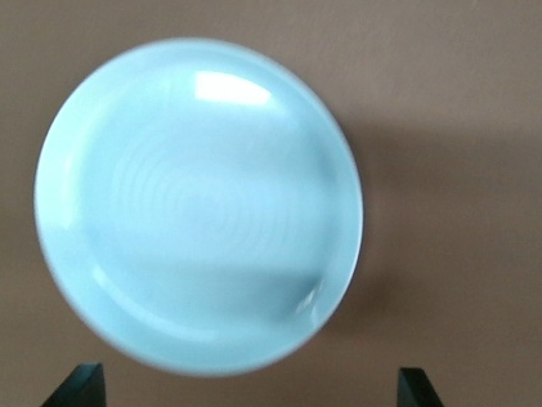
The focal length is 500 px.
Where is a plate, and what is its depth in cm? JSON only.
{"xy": [198, 197], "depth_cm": 28.2}
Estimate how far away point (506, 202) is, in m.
0.261
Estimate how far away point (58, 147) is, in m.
0.279
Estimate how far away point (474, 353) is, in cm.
28.0
